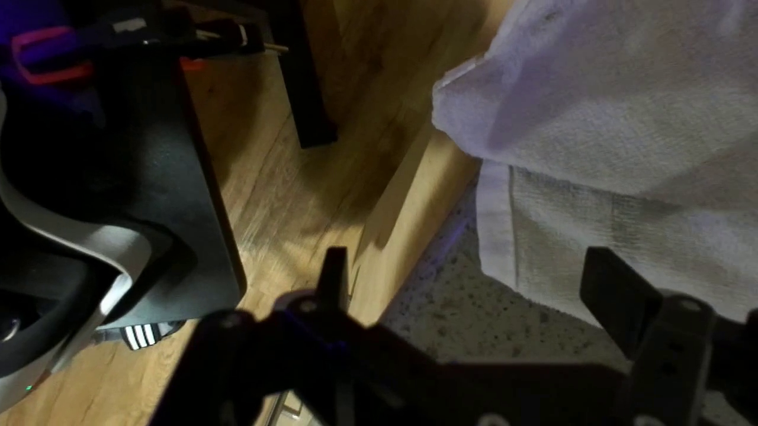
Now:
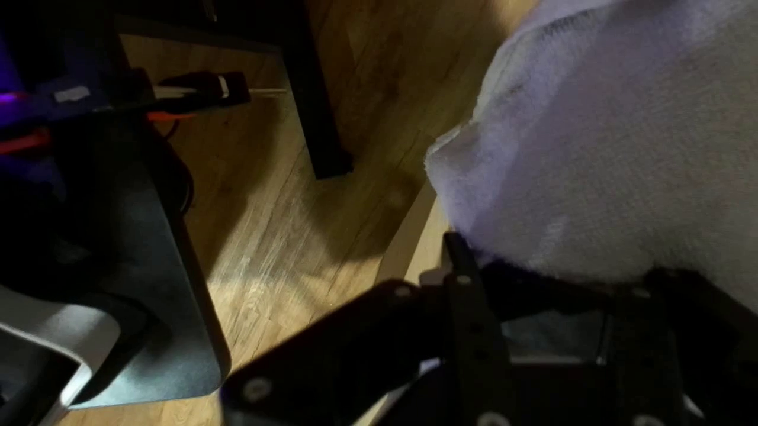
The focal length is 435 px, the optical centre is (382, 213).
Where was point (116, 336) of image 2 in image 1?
[149, 255]
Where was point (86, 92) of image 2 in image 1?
[143, 24]
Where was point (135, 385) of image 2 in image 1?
[160, 305]
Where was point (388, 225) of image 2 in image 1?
[369, 195]
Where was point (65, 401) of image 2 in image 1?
[105, 310]
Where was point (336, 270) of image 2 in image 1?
[318, 238]
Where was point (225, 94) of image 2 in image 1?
[244, 42]
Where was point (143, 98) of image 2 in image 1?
[187, 35]
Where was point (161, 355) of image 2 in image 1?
[183, 279]
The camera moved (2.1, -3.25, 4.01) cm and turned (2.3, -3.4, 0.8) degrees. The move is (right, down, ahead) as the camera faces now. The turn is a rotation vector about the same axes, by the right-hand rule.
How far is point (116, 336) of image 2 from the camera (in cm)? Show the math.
Same point in image 1: (149, 255)
Lens distortion: small
With the camera's turn undone = (149, 255) rotated by (-2.3, 3.4, -0.8) degrees = (181, 274)
Disparity in x = 181 - 116 = 65 px
Pixels from centre = 181 - 382 = -201 px
Depth = (focal length * move right - pixels from centre * move ahead) / disparity = (435 * 2.1 - (-201) * 4.01) / 65 = (913.5 - (-806.01)) / 65 = 1719.51 / 65 = 26.5 cm
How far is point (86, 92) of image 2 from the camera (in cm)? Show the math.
Same point in image 1: (143, 24)
Lens distortion: small
With the camera's turn undone = (143, 24) rotated by (-2.3, 3.4, -0.8) degrees = (177, 53)
Disparity in x = 177 - 86 = 91 px
Pixels from centre = 177 - 382 = -205 px
Depth = (focal length * move right - pixels from centre * move ahead) / disparity = (435 * 2.1 - (-205) * 4.01) / 91 = (913.5 - (-822.05)) / 91 = 1735.55 / 91 = 19.1 cm
